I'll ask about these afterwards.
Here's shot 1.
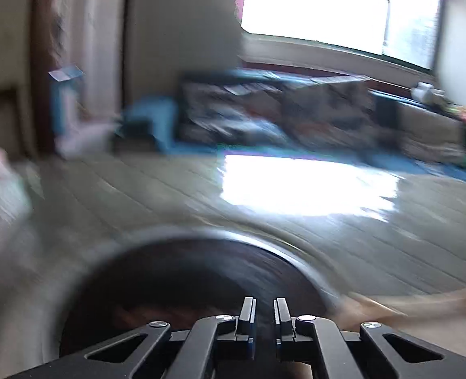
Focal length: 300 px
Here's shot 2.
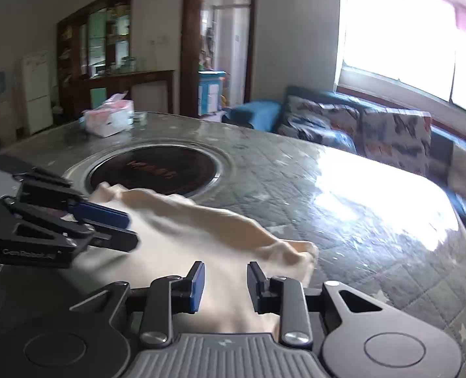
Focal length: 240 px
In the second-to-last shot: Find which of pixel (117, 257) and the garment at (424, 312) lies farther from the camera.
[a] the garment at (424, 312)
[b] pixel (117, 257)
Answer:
[b]
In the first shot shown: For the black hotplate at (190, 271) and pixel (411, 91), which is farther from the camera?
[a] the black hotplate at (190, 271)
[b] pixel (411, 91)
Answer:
[b]
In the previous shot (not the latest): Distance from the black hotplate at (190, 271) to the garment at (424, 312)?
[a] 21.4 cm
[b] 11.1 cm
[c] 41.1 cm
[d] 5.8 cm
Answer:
[a]
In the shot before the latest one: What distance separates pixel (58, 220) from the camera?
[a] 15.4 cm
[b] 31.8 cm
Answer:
[b]
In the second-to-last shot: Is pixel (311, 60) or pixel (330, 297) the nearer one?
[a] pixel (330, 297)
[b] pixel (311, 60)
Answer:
[a]
